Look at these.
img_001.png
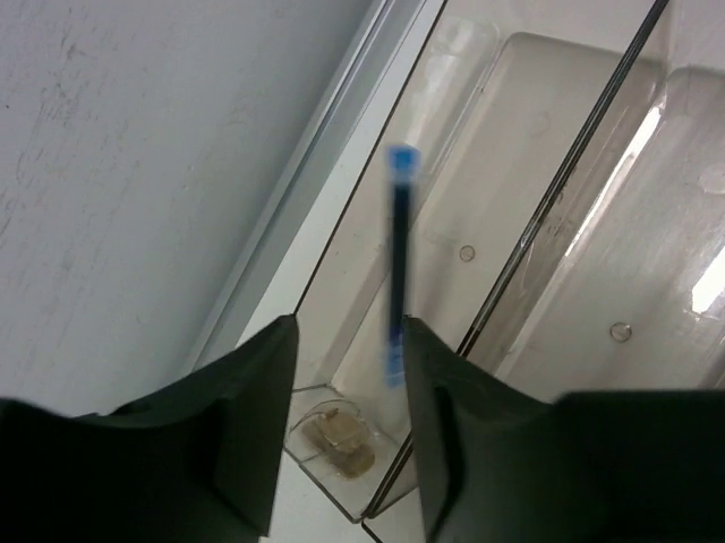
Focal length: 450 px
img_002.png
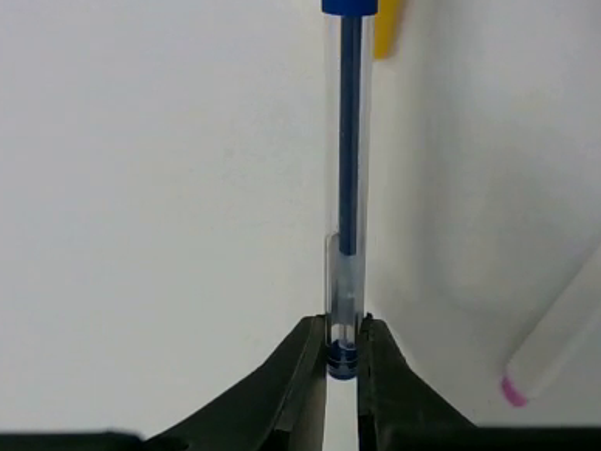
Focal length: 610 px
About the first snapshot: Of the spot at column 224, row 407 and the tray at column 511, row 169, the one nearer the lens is the spot at column 224, row 407.
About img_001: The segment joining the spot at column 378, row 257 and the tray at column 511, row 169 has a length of 8.6 cm.
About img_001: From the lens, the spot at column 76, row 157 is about 25.0 cm away.
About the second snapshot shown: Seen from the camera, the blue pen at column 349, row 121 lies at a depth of 11.9 cm.
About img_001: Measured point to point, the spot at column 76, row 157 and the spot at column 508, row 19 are 24.8 cm apart.
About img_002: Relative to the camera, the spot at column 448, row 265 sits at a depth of 17.1 cm.
